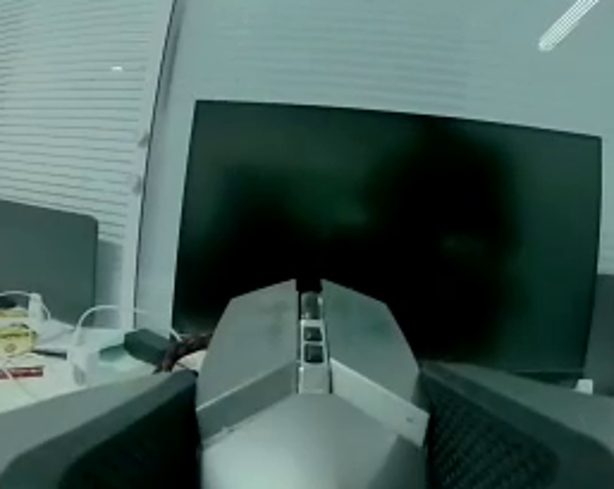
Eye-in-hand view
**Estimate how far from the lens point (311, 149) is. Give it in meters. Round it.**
0.48 meters

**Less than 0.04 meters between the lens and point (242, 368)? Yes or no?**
No

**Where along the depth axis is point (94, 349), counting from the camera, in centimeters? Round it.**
48 centimeters

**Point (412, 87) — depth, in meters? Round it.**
0.60 meters

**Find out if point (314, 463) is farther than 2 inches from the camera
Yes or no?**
Yes

